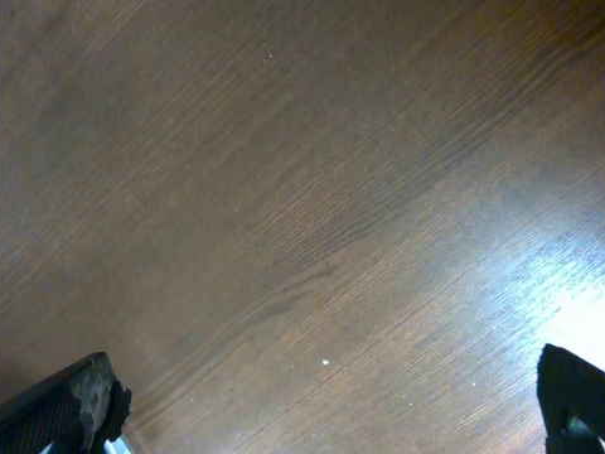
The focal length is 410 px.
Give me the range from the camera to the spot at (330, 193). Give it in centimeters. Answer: It's roughly 34.7 cm from the lens.
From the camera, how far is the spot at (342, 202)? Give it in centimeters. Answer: Its depth is about 34.7 cm.
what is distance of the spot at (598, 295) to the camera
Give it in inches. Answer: It's roughly 13.4 in from the lens.
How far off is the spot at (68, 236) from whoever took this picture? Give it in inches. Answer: Close to 14.6 in.
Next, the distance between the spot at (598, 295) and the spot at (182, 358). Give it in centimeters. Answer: It comes to 36.9 cm.
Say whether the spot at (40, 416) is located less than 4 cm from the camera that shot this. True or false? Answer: false
